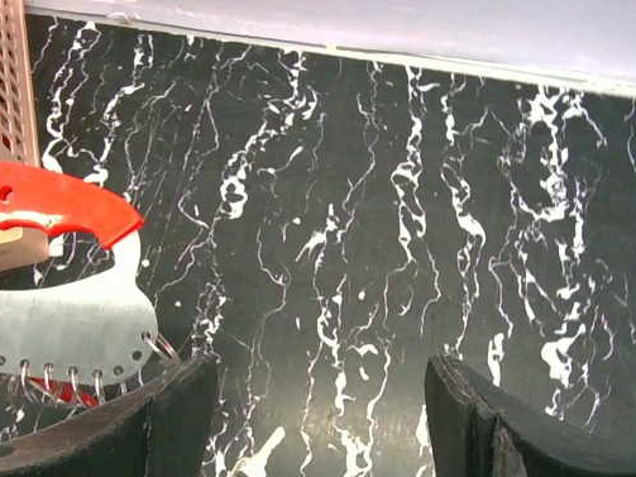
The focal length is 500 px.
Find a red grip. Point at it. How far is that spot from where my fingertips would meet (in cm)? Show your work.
Where the fingertips would meet: pixel (320, 364), depth ≈ 14.9 cm
Red grip: pixel (8, 195), depth ≈ 21.2 cm
Forward = object depth - fingertip depth = 21.2 - 14.9 = 6.3 cm
Right of the fingertips ≈ -13.8 cm
Down from the fingertips ≈ -6.5 cm
Distance = sqrt(forward^2 + right^2 + down^2) = sqrt(6.3^2 + (-13.8)^2 + (-6.5)^2) = 16.5 cm
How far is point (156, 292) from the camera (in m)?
0.420
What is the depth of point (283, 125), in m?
0.479
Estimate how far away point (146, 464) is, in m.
0.093
